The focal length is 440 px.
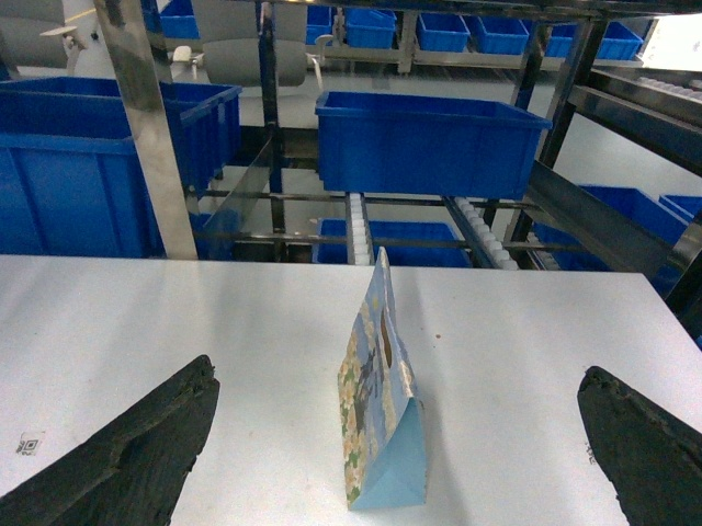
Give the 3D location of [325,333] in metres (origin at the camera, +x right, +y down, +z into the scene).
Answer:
(-0.037, 0.063, 0.450)

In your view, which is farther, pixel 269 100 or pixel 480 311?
pixel 269 100

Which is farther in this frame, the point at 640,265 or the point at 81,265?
the point at 640,265

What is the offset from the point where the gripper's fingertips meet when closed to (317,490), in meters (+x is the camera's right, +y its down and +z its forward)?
(-0.042, 0.141, 0.225)

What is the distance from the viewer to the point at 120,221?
56.0 cm

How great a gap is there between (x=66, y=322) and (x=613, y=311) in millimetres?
595

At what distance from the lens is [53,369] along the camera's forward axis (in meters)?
0.398

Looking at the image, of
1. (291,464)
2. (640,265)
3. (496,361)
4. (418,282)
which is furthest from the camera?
(640,265)

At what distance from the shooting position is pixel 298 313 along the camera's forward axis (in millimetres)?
470

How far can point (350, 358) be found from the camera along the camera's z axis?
0.367 metres

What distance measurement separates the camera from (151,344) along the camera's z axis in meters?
0.427

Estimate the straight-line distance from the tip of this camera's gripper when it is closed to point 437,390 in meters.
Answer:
0.321

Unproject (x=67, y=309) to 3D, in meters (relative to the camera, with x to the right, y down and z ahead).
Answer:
(-0.308, 0.040, 0.455)

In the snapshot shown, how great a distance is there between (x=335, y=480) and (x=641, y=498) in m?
0.286

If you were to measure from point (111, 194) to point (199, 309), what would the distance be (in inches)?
8.21

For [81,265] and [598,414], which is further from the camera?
[81,265]

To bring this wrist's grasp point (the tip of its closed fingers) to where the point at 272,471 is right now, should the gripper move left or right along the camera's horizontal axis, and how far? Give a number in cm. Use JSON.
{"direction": "left", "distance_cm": 7.7}

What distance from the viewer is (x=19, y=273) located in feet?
1.601

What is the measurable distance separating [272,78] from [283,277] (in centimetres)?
72.3

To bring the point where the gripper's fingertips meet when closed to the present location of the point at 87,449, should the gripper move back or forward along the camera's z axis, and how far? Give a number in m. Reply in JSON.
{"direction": "back", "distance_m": 0.033}

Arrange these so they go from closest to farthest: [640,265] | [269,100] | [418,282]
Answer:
[418,282]
[640,265]
[269,100]

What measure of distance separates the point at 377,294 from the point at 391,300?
0.076 ft

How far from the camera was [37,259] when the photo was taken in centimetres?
50.7

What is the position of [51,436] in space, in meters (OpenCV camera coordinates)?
(-0.249, 0.133, 0.349)

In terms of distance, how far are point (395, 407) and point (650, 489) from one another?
0.174 m

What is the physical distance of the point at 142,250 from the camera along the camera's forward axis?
1.922 ft

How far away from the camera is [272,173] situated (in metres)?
1.160
